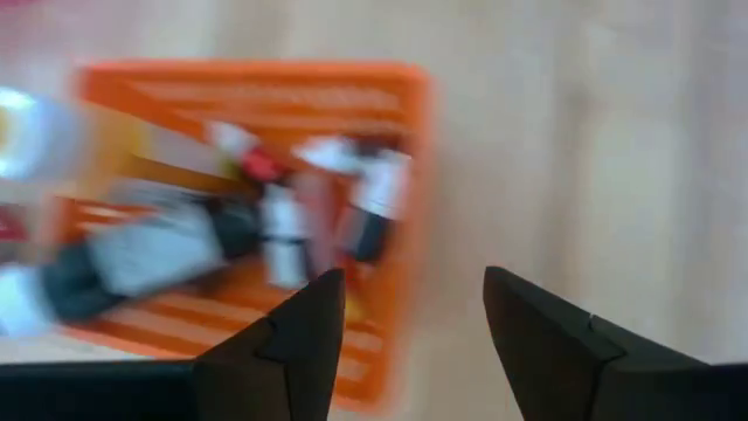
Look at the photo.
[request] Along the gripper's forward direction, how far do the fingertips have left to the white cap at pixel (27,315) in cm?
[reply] 1.4
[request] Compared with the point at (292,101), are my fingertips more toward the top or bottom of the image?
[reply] bottom
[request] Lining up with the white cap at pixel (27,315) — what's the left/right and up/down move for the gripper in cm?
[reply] 13.2 to the left, 2.2 down
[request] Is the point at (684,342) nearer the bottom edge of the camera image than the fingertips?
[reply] yes
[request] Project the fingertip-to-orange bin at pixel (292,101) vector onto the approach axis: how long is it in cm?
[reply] 5.8
